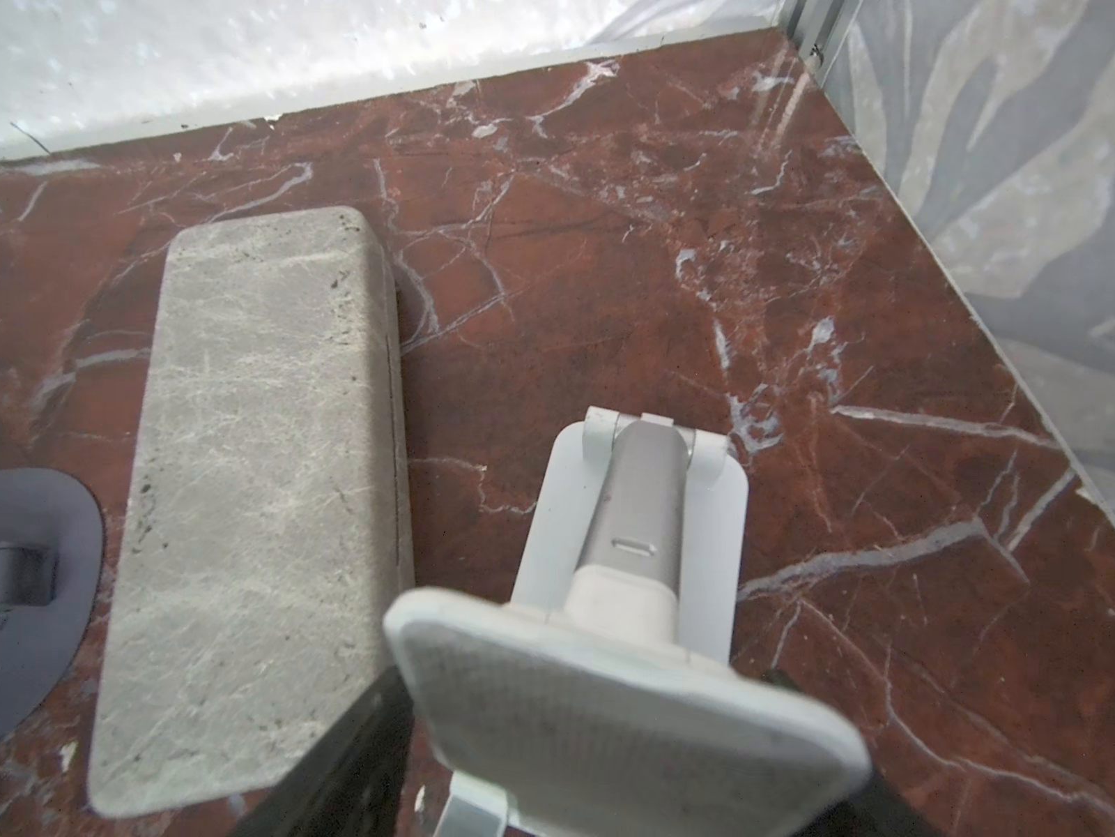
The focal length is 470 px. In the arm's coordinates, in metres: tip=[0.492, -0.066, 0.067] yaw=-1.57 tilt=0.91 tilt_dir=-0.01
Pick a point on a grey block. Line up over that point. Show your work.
Grey block: at (250, 507)
Where the gripper would land: (579, 681)
Offset right in the picture: about -0.089 m
Offset up in the picture: about 0.040 m
Picture right, in the arm's axes = (cos(yaw), sin(yaw)) = (cos(-1.57), sin(-1.57)) = (0.001, -1.000)
Picture up, in the arm's axes = (-sin(yaw), cos(yaw)) = (1.000, 0.001)
Move = offset right * picture right + offset up * picture up = -0.089 * (0.001, -1.000) + 0.040 * (1.000, 0.001) = (0.040, 0.089) m
New position = tip + move = (0.492, -0.066) + (0.040, 0.089) = (0.532, 0.023) m
Distance to move = sqrt(0.040^2 + 0.089^2) = 0.098 m
Already lined up (within 0.02 m)? 0.098 >= 0.02, so no
